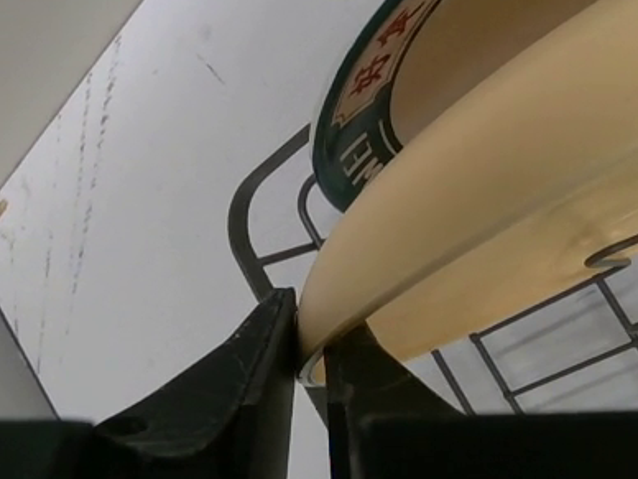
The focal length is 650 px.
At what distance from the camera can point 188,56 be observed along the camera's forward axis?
372 millimetres

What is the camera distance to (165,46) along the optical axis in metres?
0.38

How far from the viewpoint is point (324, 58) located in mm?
326

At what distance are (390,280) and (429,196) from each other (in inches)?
0.57

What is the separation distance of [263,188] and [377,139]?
0.18 meters

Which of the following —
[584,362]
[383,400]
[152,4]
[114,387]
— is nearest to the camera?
[383,400]

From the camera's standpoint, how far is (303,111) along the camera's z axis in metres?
0.34

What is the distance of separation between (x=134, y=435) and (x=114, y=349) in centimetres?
40.9

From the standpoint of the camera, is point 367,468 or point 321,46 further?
point 321,46

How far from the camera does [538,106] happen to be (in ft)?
0.28

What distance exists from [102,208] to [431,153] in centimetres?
37.3

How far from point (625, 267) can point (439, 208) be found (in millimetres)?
210

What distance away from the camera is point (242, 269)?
37.7 centimetres

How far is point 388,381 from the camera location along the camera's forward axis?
9.0 centimetres

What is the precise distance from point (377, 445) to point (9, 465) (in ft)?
0.06

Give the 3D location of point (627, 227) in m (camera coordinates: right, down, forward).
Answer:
(0.099, -0.004, 0.203)

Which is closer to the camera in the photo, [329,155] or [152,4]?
[329,155]

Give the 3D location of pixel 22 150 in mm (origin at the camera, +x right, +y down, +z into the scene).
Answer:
(-210, -63, 458)

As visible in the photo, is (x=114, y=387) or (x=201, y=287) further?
(x=114, y=387)

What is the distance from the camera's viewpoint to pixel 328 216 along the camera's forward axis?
0.34m

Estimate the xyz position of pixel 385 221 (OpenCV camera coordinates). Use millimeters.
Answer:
(10, -3, 101)

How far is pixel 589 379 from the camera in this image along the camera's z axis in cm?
28.6

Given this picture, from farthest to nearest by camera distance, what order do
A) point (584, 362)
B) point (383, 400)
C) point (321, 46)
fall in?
point (321, 46) > point (584, 362) > point (383, 400)
